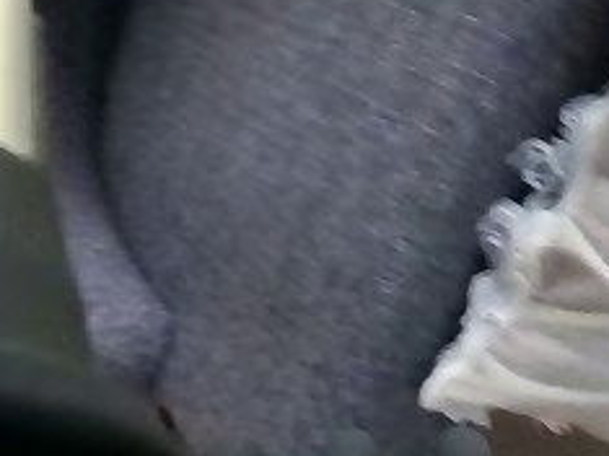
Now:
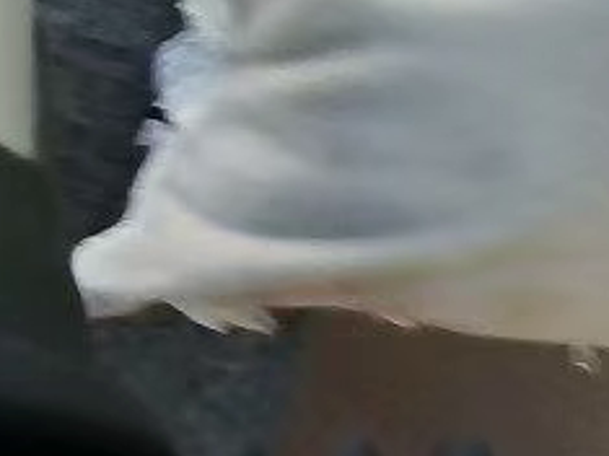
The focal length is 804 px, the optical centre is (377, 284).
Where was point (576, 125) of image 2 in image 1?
out of view
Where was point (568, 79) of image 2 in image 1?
out of view
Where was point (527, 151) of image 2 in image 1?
out of view
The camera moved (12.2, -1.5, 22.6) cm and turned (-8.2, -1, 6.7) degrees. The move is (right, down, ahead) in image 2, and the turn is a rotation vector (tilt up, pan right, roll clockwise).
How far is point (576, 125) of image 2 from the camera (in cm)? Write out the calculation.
In image 1: out of view, so can't triangulate
Estimated depth: about 18.1 cm
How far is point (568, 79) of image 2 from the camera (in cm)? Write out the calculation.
In image 1: out of view, so can't triangulate
Estimated depth: about 17.5 cm
